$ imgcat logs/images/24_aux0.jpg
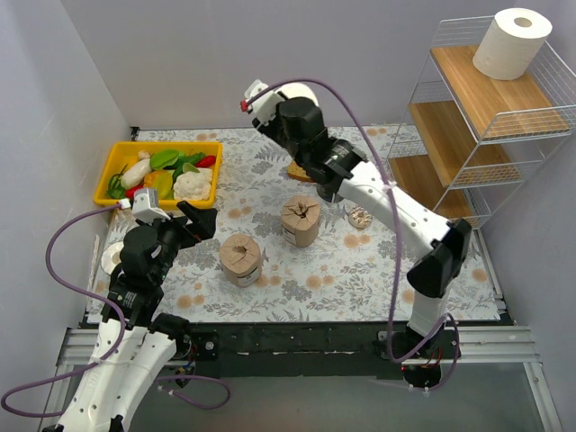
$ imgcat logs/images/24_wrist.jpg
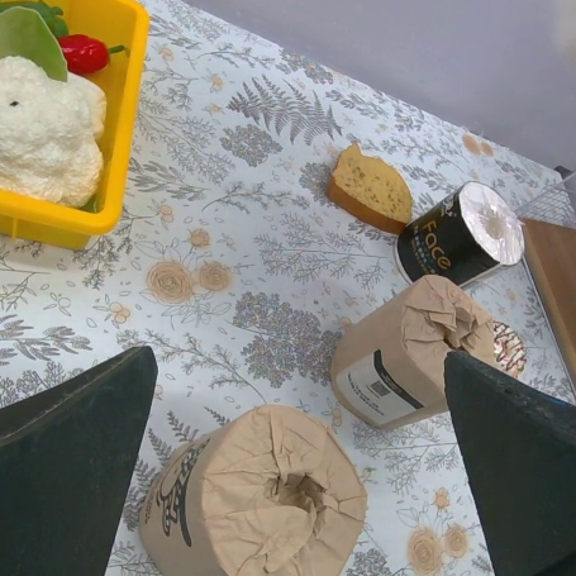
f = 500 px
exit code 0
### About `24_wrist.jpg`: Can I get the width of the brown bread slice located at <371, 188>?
108 mm

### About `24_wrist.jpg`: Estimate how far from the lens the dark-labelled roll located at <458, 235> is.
503 mm

